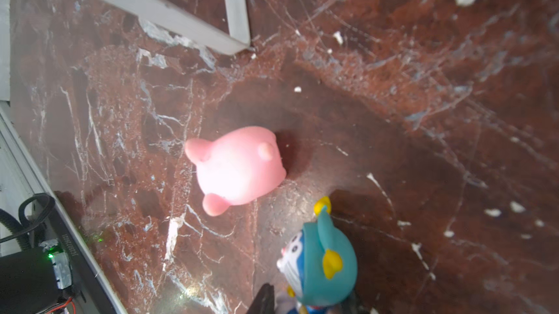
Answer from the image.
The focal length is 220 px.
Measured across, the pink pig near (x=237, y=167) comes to 3.0 centimeters.
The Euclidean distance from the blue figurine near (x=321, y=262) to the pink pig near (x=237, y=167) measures 4.7 centimeters.
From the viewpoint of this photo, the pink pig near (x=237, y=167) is 9.0 centimeters away.
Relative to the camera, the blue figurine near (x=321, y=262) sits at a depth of 7.5 centimeters.
